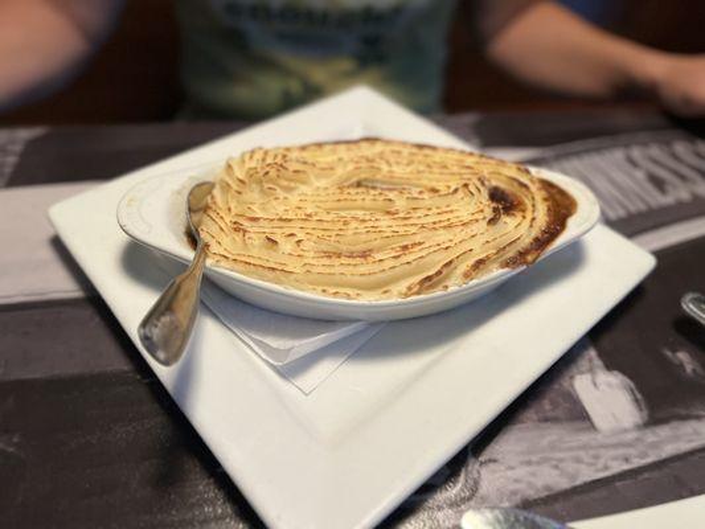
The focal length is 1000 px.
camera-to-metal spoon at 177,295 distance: 44.5 centimeters
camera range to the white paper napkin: 48.6 centimeters
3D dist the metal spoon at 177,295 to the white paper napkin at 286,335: 6.4 centimeters
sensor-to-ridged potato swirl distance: 51.7 centimeters
